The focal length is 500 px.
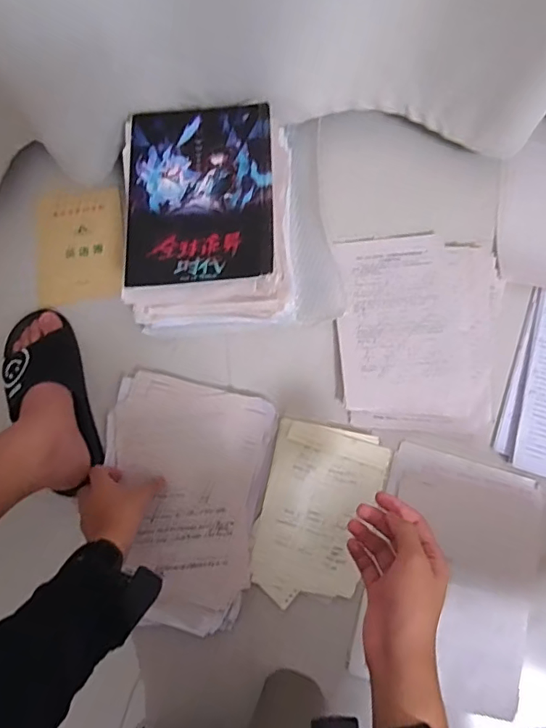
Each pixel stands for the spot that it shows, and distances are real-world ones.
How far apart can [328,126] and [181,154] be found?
0.806 feet

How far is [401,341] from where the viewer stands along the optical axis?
28.76 inches

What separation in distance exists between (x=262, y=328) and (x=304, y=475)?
221mm

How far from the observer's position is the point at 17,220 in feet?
2.586

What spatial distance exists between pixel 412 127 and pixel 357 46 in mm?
177

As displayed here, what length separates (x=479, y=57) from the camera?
0.574 meters

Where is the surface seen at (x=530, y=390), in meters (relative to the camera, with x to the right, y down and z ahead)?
(0.367, 0.036, 0.705)

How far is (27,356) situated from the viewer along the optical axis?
2.390 feet

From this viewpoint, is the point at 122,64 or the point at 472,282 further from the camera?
the point at 472,282

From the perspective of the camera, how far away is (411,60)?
0.645 meters

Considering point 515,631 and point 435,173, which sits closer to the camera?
point 515,631

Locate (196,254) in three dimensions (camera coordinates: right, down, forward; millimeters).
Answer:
(-97, -143, 638)

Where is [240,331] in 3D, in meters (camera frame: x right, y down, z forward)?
(-0.049, -0.052, 0.763)

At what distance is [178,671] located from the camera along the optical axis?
67.4cm

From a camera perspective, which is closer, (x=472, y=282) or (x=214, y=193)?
(x=214, y=193)

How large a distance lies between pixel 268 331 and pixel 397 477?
27.9cm

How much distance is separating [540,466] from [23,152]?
2.916ft

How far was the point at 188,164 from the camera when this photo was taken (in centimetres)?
65.7

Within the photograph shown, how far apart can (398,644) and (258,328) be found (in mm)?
456

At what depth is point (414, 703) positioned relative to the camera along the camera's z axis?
0.392 m

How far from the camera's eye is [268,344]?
75.9 centimetres
